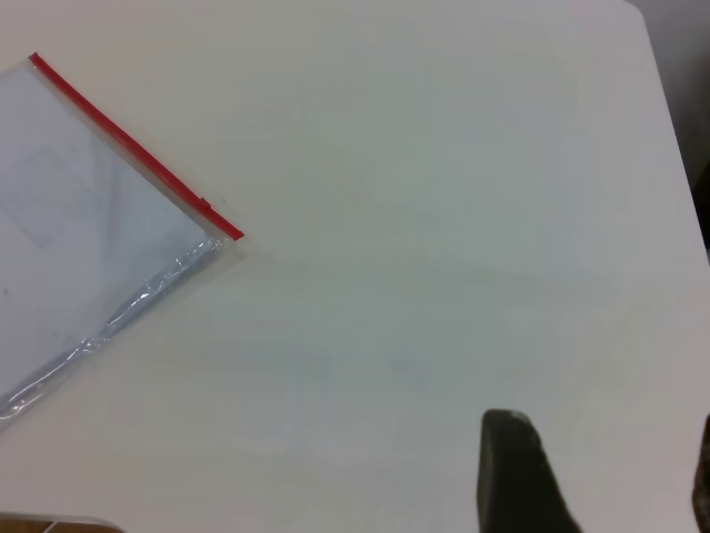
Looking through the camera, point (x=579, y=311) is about 528 mm away.
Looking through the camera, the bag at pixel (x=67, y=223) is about 559 mm away.
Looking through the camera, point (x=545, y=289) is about 537 mm away.
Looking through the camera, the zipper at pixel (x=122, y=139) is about 603 mm away.
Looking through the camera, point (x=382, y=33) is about 688 mm away.
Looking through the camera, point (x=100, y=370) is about 497 mm away.
